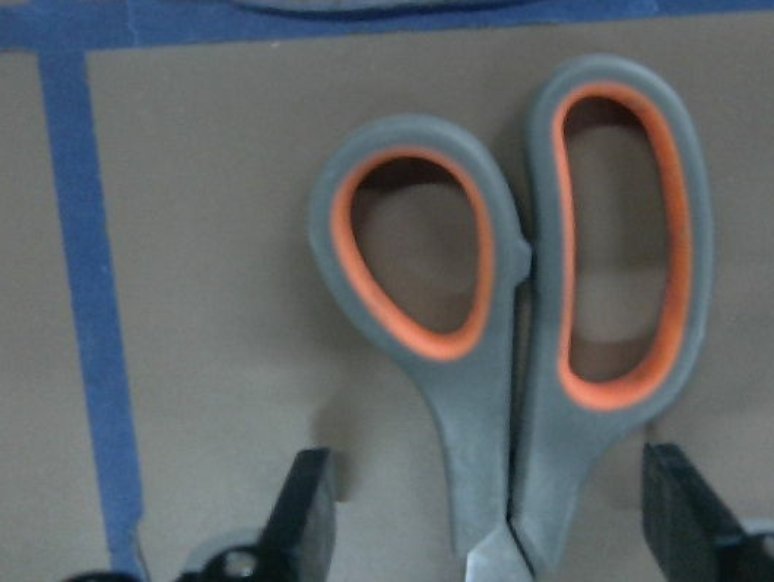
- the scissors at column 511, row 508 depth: 14cm
